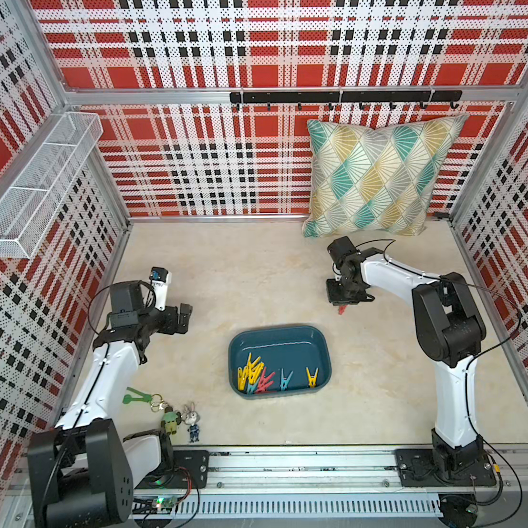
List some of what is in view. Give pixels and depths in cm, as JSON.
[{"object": "teal plastic storage box", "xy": [306, 346], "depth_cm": 93.3}, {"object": "yellow clothespin in box", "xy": [251, 372], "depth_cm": 86.7}, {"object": "yellow clothespin", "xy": [312, 379], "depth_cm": 86.6}, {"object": "rabbit figurine keychain", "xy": [191, 418], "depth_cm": 79.8}, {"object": "green figurine keychain", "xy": [172, 418], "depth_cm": 80.7}, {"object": "geometric patterned pillow", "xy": [380, 179], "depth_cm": 95.6}]
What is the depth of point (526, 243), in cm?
93.5
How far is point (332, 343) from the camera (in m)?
0.95
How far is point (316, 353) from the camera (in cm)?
91.3
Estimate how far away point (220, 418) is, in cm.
82.2
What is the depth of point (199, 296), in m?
1.04
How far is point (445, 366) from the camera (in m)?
0.58
